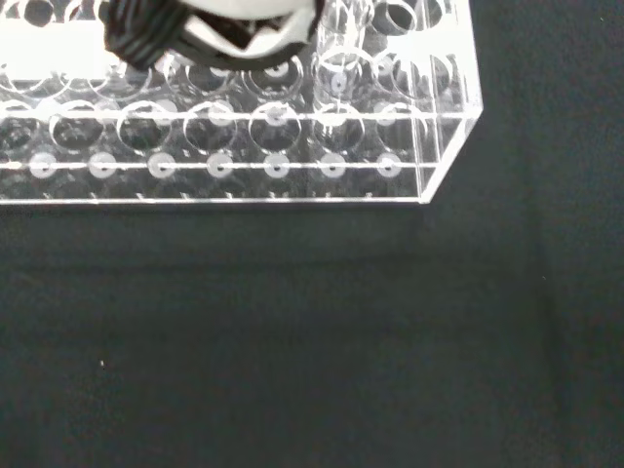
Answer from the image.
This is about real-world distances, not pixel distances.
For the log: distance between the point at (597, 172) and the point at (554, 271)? The point at (554, 271) lies at a distance from the point at (597, 172) of about 5.3 cm.
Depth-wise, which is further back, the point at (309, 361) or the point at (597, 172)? Between the point at (597, 172) and the point at (309, 361), the one that lies farther from the camera is the point at (597, 172).
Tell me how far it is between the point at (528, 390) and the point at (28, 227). The distance separating the point at (528, 390) and the point at (28, 227) is roughly 20.8 cm.
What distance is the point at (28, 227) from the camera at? The estimated depth of the point at (28, 227) from the camera is 24.3 cm.
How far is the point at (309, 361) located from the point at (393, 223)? The direct distance between the point at (309, 361) and the point at (393, 223) works out to 6.8 cm.
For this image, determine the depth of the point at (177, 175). The camera sees the point at (177, 175) at a depth of 25.0 cm.
